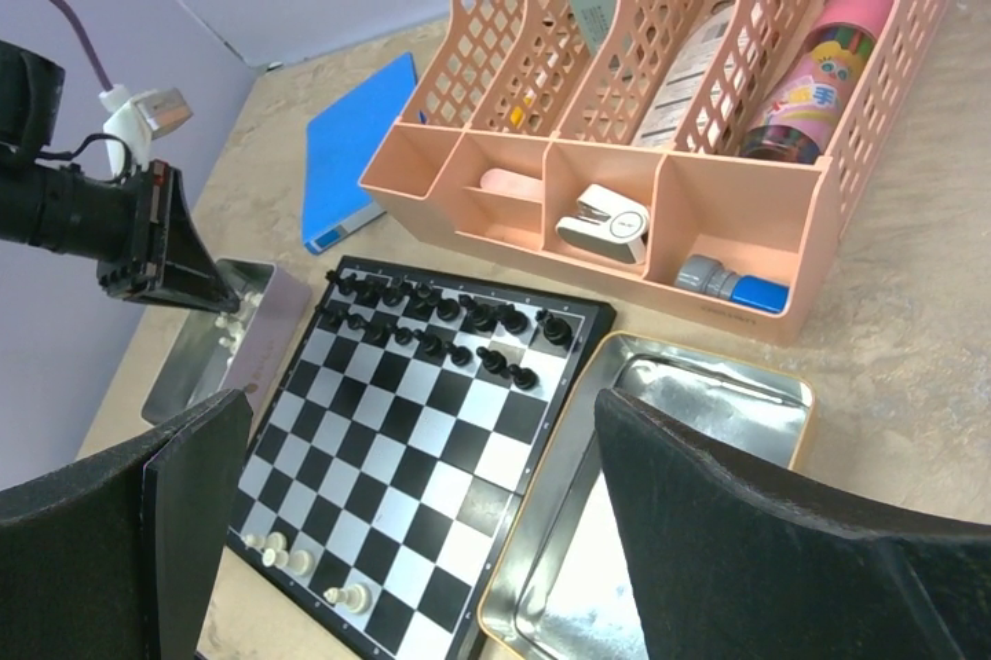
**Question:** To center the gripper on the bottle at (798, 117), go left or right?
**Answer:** I'm going with right.

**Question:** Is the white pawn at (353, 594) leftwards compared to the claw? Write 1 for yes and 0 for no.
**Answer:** 1

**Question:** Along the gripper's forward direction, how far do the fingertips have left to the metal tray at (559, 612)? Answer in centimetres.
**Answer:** Something like 1.2 centimeters.

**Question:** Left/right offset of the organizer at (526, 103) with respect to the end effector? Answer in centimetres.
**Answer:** It comes to 8.6 centimeters to the right.

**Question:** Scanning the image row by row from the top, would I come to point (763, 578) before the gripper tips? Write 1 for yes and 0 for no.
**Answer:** 0.

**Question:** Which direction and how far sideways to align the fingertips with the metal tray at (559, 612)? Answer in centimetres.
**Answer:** About 8.0 centimeters to the right, I think.

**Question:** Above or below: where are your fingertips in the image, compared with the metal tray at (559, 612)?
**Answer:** In the image, the fingertips are above the metal tray at (559, 612).

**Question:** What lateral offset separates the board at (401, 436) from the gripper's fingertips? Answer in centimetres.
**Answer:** I'd say 1.8 centimeters to the left.

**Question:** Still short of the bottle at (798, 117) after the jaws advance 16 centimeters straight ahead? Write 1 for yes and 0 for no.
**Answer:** 1

